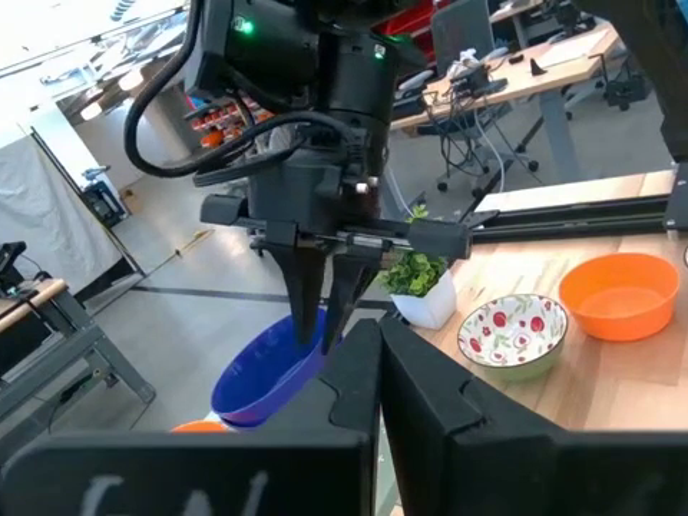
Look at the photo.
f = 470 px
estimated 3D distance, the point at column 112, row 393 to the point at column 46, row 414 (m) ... 0.36
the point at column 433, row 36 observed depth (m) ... 3.27
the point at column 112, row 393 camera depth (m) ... 2.85
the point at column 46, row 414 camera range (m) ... 2.65
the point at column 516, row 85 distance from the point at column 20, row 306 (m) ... 2.50
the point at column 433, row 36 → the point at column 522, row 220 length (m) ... 2.90
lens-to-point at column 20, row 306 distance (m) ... 2.22
